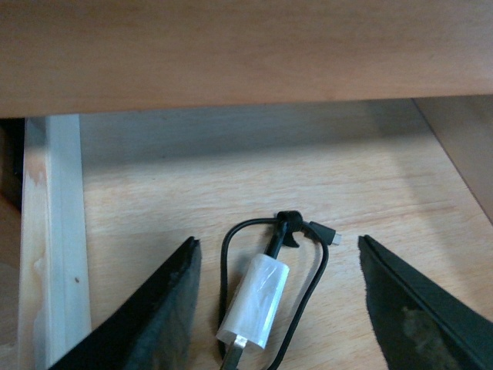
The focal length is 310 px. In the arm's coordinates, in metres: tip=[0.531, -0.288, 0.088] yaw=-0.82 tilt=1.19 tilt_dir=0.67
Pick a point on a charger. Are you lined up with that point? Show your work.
Charger: pixel (254, 301)
Spot straight below the gripper: (228, 315)
Gap right in the picture ≈ 0.014 m
Gap up in the picture ≈ 0.008 m
Picture right, in the arm's axes = (cos(yaw), sin(yaw)) = (cos(-0.82), sin(-0.82)) = (0.682, -0.731)
Picture up, in the arm's axes = (-sin(yaw), cos(yaw)) = (0.731, 0.682)
Move = gap right * picture right + gap up * picture up = 0.014 * (0.682, -0.731) + 0.008 * (0.731, 0.682) = (0.015, -0.005) m
Target = tip + move = (0.531, -0.288) + (0.015, -0.005) = (0.546, -0.293) m
Distance to move = sqrt(0.015^2 + (-0.005)^2) = 0.016 m
Lined up (within 0.02 m)? 0.016 < 0.02, so yes
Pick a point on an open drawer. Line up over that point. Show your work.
Open drawer: pixel (232, 186)
Spot straight below the gripper: (228, 315)
Gap right in the picture ≈ 0.003 m
Gap up in the picture ≈ 0.108 m
Picture right, in the arm's axes = (cos(yaw), sin(yaw)) = (cos(-0.82), sin(-0.82)) = (0.682, -0.731)
Picture up, in the arm's axes = (-sin(yaw), cos(yaw)) = (0.731, 0.682)
Move = gap right * picture right + gap up * picture up = 0.003 * (0.682, -0.731) + 0.108 * (0.731, 0.682) = (0.081, 0.071) m
Target = tip + move = (0.531, -0.288) + (0.081, 0.071) = (0.612, -0.217) m
Distance to move = sqrt(0.081^2 + 0.071^2) = 0.108 m
Lined up already (within 0.02 m)? 0.108 >= 0.02, so no
